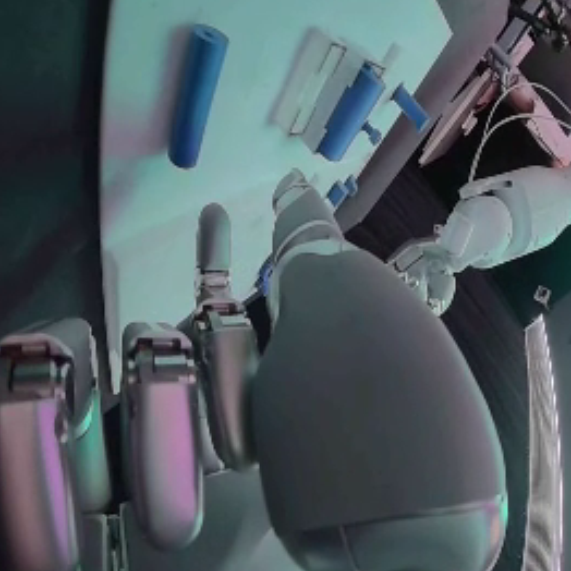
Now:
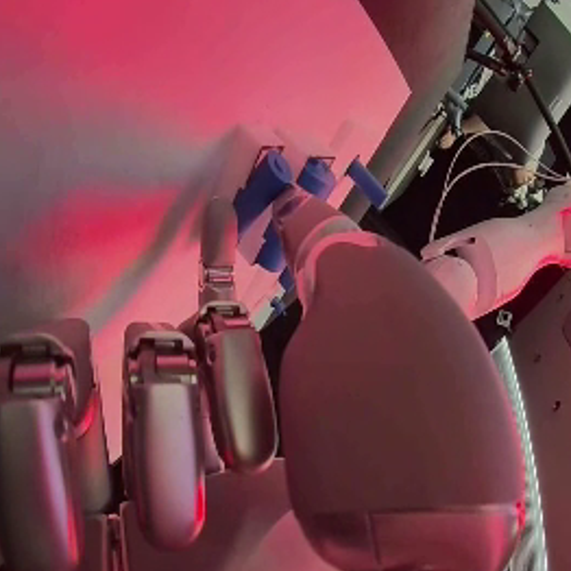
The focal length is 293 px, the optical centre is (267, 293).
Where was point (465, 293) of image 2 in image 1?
[499, 232]
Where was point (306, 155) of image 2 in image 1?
[362, 60]
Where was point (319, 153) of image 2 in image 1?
[372, 61]
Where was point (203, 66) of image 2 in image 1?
out of view
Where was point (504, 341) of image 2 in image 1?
[540, 318]
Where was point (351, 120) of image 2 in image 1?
[398, 48]
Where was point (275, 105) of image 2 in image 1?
[341, 19]
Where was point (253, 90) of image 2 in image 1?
[328, 3]
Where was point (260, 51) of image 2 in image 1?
out of view
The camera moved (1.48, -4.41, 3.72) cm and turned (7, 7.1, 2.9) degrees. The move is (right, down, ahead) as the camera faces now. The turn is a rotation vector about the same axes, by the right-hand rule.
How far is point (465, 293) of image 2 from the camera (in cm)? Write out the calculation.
Match in image 1: (499, 232)
Lens distortion: too large to triangulate
Estimated depth ≈ 34.1 cm
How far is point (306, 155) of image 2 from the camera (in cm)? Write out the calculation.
Match in image 1: (362, 60)
Lens distortion: too large to triangulate
Estimated depth ≈ 13.6 cm
